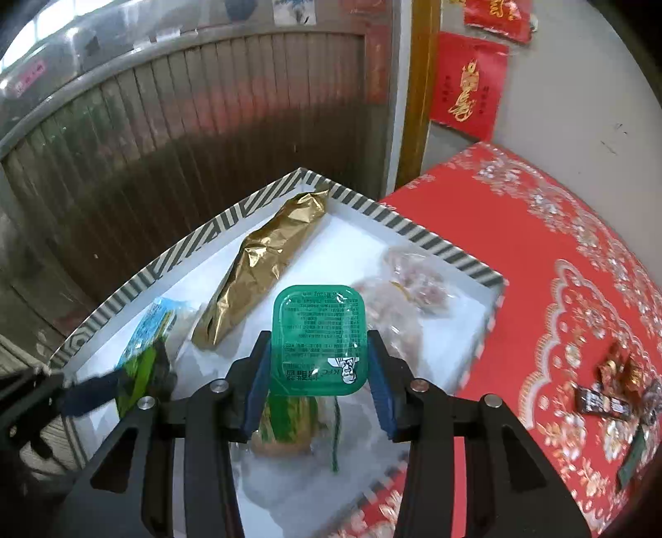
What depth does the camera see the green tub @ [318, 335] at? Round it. 11 cm
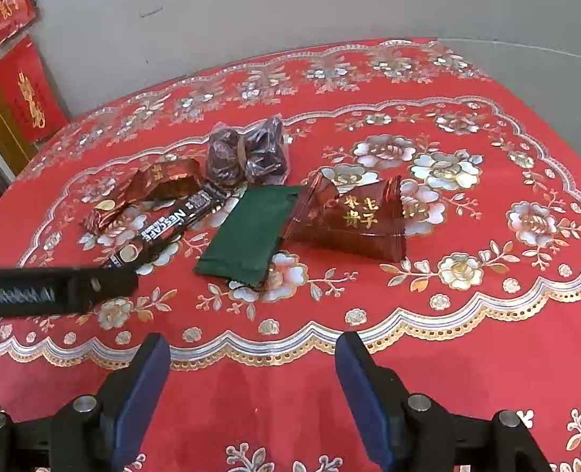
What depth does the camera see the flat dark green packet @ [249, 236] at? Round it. 22 cm
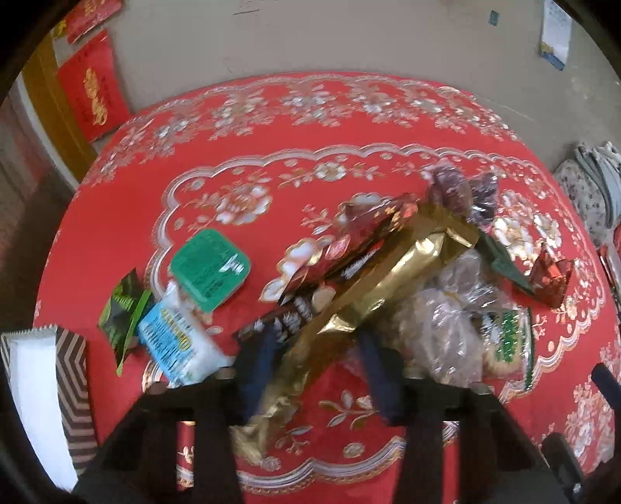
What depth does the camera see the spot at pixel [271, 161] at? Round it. 21 cm
